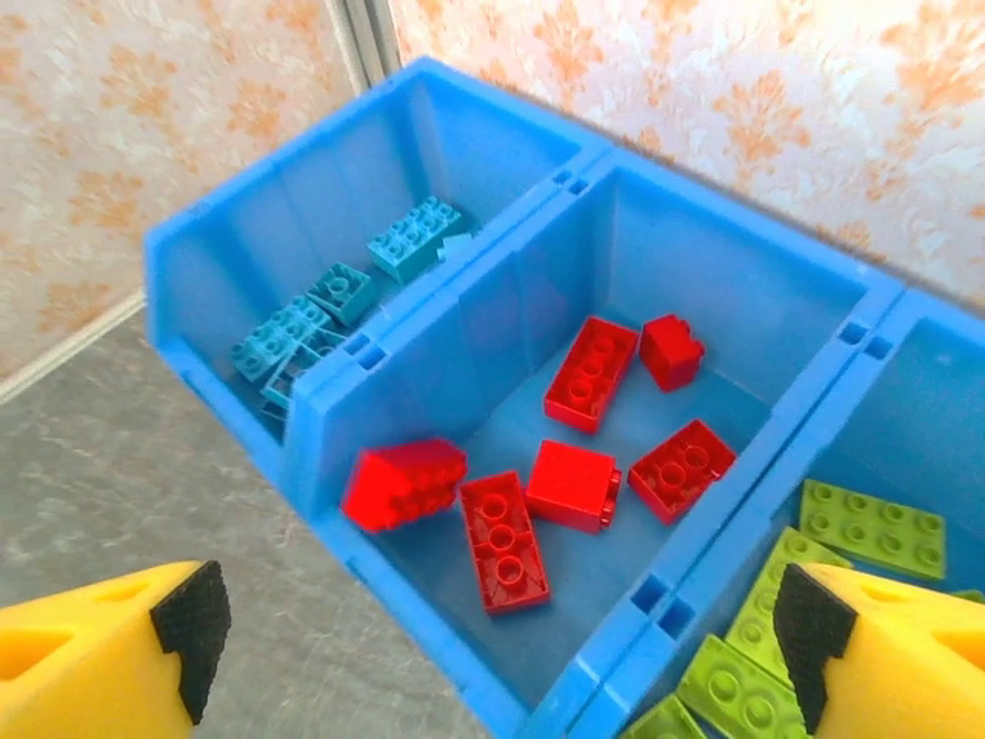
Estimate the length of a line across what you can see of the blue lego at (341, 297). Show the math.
Actual span ≈ 3.6 cm
Endpoints: (328, 311), (365, 274)
Span in pixels = √((365 − 328)² + (311 − 274)²) = 52 px
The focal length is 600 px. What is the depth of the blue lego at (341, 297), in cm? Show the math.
Distance = focal length × actual span / span in pixels = 600 × 3.6 / 52 = 41.5 cm
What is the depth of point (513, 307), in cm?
31.0
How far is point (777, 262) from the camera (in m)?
0.27
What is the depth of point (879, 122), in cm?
29.2
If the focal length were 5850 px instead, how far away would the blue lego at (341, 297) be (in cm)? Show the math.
Distance = focal length × actual span / span in pixels = 5850 × 3.6 / 52 = 405.0 cm
